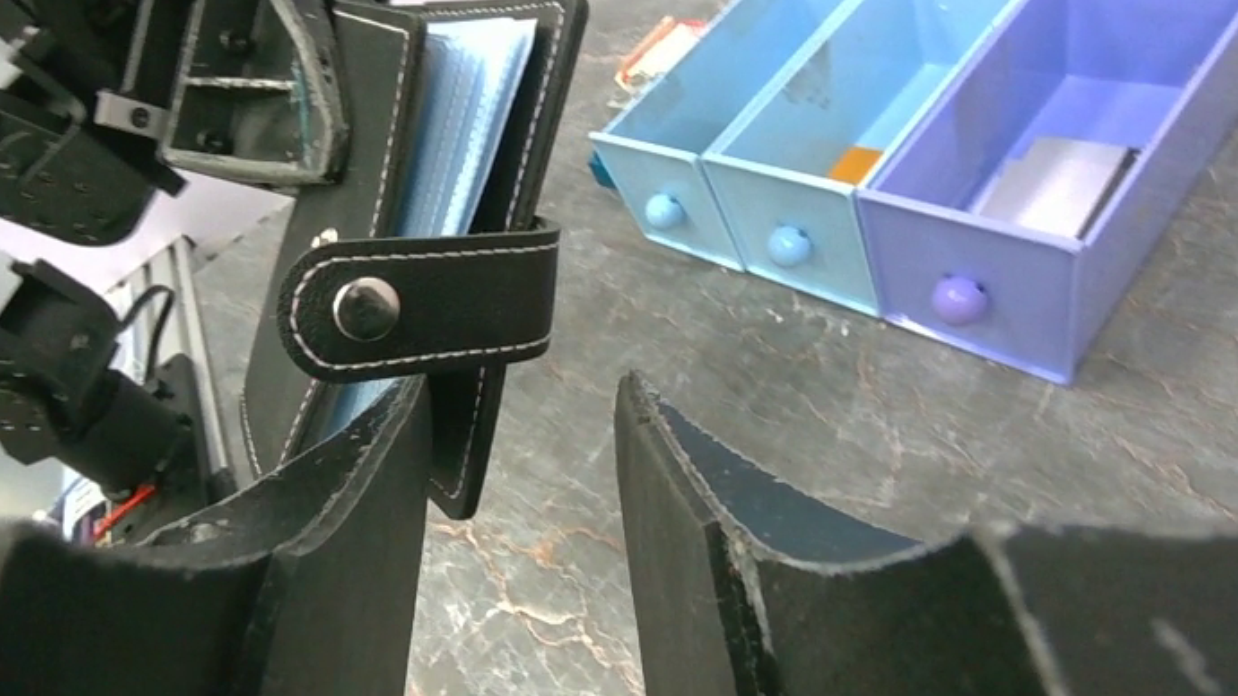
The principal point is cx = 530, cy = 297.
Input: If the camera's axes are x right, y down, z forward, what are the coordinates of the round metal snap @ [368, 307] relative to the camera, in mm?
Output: (-27, 2, 129)
